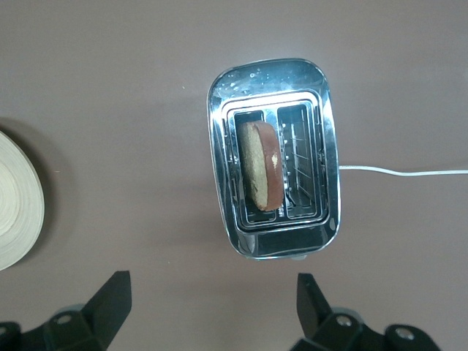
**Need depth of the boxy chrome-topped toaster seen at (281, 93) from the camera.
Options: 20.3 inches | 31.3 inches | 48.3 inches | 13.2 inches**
13.2 inches

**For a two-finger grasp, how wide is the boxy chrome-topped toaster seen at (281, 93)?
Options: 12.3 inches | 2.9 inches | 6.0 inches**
6.0 inches

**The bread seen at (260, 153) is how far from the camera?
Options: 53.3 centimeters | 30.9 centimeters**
30.9 centimeters

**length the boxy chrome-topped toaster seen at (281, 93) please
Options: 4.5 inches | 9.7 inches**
9.7 inches

